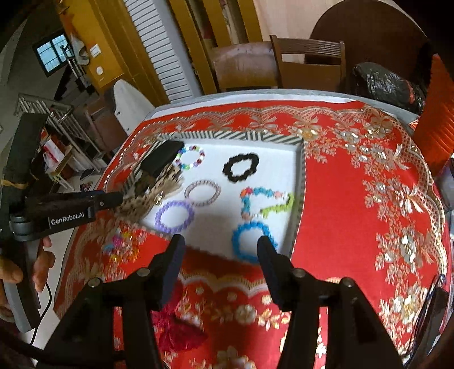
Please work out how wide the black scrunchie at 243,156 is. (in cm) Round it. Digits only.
7
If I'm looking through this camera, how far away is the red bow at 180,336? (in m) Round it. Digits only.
0.16
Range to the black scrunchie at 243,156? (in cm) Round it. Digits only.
32
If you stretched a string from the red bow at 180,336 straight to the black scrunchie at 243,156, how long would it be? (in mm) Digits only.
315
